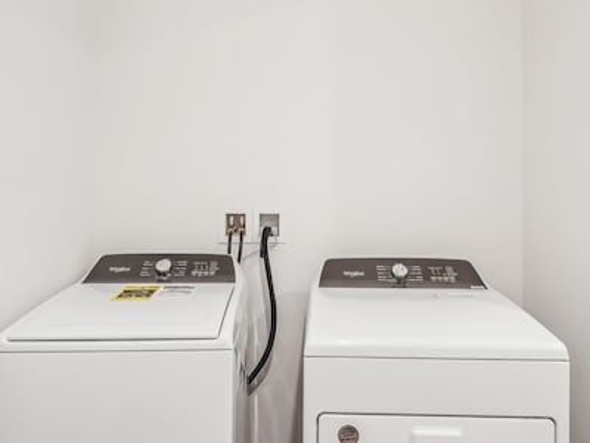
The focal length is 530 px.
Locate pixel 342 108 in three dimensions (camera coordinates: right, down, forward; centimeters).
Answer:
(19, -46, 212)

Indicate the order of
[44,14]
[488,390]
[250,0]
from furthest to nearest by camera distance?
[250,0], [44,14], [488,390]

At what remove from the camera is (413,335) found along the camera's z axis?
4.53ft

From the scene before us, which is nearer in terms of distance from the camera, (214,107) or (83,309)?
(83,309)

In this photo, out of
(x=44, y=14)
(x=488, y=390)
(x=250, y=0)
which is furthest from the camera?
(x=250, y=0)

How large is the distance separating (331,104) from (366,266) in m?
0.66

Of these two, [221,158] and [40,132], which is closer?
[40,132]

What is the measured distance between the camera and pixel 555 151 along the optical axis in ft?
6.11

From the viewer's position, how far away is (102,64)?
2115mm

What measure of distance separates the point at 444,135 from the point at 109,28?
141 cm

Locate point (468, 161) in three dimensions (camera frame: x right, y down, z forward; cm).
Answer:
(70, -24, 212)

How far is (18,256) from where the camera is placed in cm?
159

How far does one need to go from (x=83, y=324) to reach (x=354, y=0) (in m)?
1.55

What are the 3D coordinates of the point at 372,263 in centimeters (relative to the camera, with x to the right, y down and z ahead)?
(29, 16, 200)

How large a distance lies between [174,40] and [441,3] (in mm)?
1085

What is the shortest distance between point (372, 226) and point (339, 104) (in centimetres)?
51

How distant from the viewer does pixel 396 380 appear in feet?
4.38

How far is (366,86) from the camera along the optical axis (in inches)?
83.1

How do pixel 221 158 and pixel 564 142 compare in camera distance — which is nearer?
pixel 564 142

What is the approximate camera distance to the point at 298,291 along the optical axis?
2183 mm

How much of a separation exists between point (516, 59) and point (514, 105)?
18 centimetres

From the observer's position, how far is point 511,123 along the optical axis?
6.92ft

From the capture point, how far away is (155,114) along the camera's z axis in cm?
213
